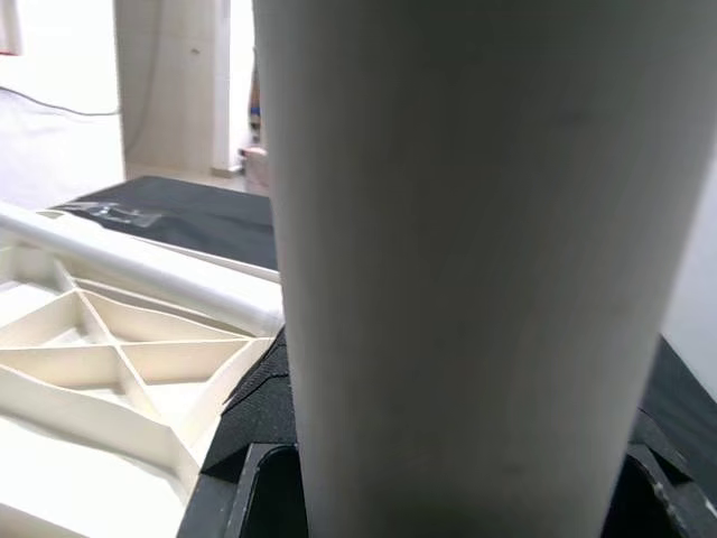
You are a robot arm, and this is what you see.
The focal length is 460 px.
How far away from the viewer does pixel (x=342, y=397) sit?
That's 0.054 m.

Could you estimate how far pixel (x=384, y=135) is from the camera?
That's 0.041 m.

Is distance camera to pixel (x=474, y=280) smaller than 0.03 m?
no

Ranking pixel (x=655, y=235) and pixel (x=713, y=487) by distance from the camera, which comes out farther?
Pixel (x=713, y=487), I'd say.

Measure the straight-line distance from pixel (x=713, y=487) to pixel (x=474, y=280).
The distance is about 0.332 m.

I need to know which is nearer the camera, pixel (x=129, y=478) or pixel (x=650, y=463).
Pixel (x=650, y=463).

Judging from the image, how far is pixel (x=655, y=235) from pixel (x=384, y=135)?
Around 0.028 m.

